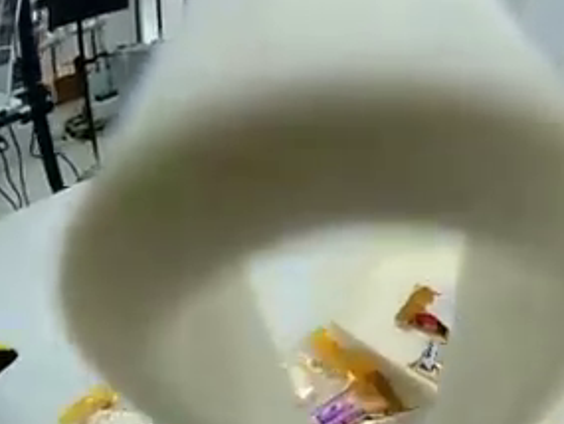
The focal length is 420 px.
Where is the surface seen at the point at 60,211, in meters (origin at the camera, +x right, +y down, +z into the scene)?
(-0.311, -0.006, 0.524)

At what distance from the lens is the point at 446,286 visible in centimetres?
28.6

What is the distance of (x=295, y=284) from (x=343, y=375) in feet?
0.388

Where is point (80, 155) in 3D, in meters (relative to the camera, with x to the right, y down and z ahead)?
(-1.827, -0.513, 3.420)

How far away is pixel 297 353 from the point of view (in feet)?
0.819

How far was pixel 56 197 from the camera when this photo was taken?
0.571 meters

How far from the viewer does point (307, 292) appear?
1.063ft

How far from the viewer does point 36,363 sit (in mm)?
273

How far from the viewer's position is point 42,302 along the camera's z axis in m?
0.342

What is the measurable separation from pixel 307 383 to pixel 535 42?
256.4 centimetres

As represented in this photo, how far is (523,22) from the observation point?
6.594ft

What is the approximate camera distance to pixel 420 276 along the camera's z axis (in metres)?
0.302

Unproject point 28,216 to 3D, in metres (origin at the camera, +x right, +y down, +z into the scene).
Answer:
(-0.365, 0.001, 0.518)

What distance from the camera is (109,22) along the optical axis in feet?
14.823
